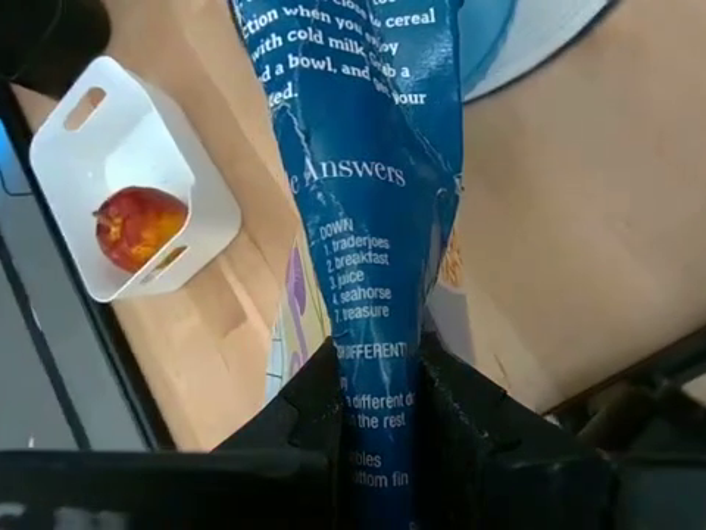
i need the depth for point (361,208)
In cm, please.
Close to 8.6 centimeters.
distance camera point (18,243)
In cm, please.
190.1 centimeters.
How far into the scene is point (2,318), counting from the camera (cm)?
Approximately 193.2 centimeters.
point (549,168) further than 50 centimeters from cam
no
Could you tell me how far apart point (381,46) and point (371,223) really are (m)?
They're about 0.046 meters apart.
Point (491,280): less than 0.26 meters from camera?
no
